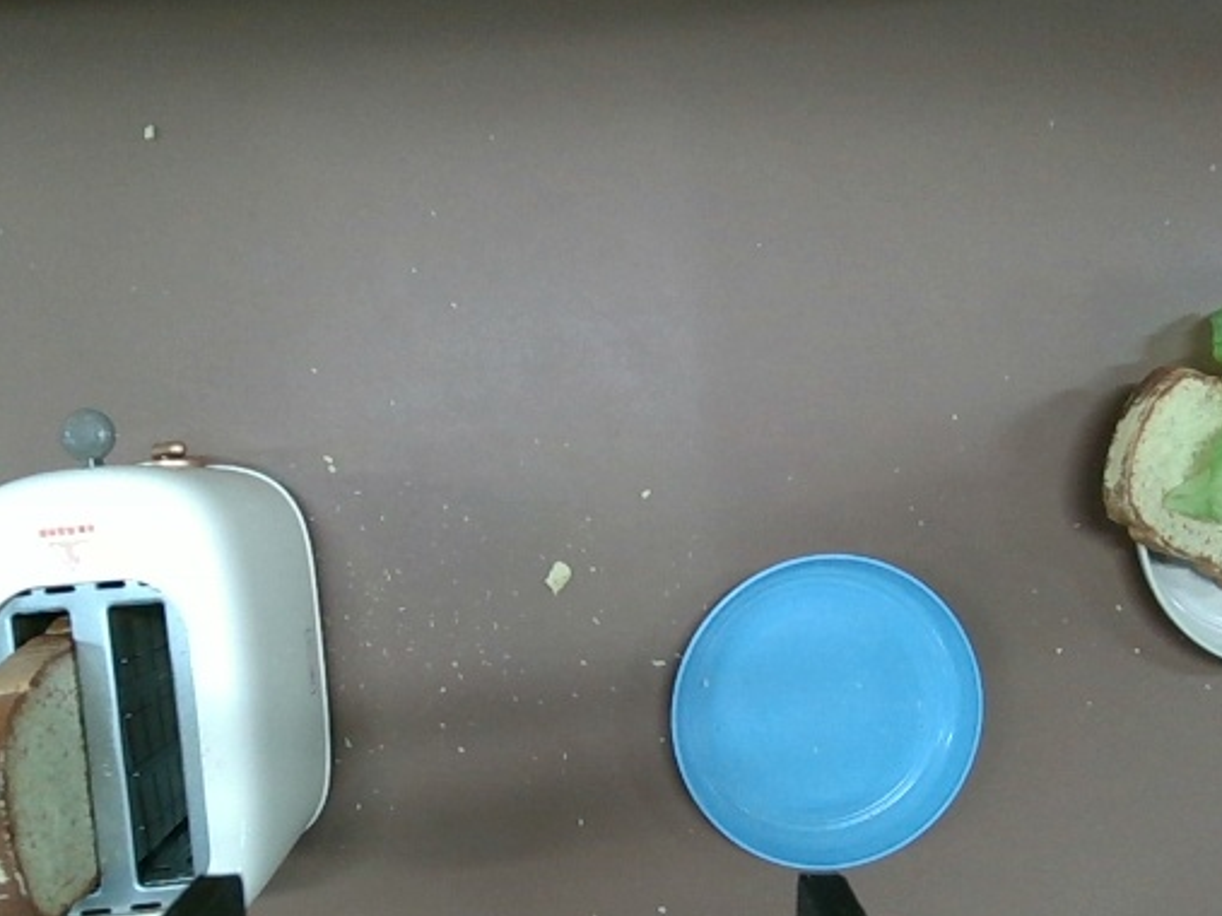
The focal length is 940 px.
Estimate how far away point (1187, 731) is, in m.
0.617
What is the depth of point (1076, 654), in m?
0.610
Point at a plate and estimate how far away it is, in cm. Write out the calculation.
Position in the image: (830, 685)
Endpoints: (714, 825), (939, 600)
Apparent size = √((939 - 714)² + (825 - 600)²) = 318 px
Actual size ≈ 19.8 cm
Distance from the camera = focal length · actual size / apparent size = 940 · 19.8 / 318 = 58.5 cm
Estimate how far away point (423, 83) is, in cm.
56.3
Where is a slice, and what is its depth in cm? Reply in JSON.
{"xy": [22, 813], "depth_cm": 35.1}
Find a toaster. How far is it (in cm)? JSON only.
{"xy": [172, 560], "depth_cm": 41.0}
